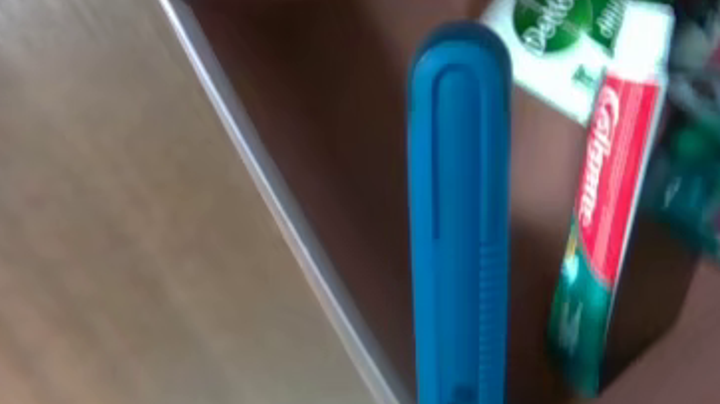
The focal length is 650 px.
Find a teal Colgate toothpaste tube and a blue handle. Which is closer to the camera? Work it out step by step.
Teal Colgate toothpaste tube: at (631, 94), depth: about 21.7 cm
Blue handle: at (458, 84), depth: about 6.2 cm
Compare the depths: 6.2 < 21.7
Closer: blue handle
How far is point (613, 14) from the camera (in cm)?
22.8
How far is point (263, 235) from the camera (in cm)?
28.1
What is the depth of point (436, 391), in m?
0.076
